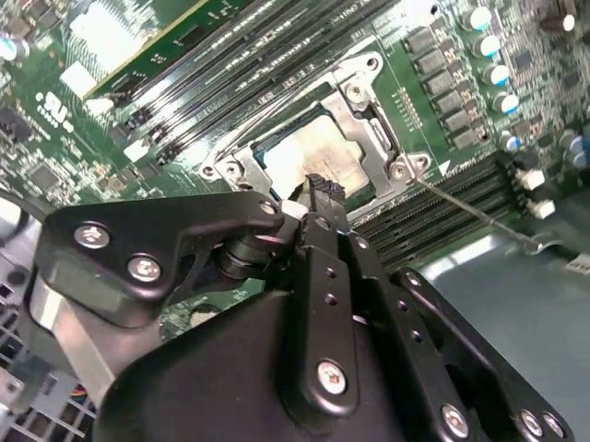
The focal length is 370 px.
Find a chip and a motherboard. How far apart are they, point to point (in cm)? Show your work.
Chip: pixel (43, 179), depth ≈ 18.9 cm
Motherboard: pixel (134, 98), depth ≈ 16.5 cm
Difference in the image plane ≈ 6.7 cm
Depth difference = 18.9 - 16.5 = 2.4 cm
Distance = √(difference in the image plane² + depth difference²) = √(6.7² + 2.4²) = 7.1 cm
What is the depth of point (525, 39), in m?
0.159
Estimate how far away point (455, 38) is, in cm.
15.8
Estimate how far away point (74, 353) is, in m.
0.066
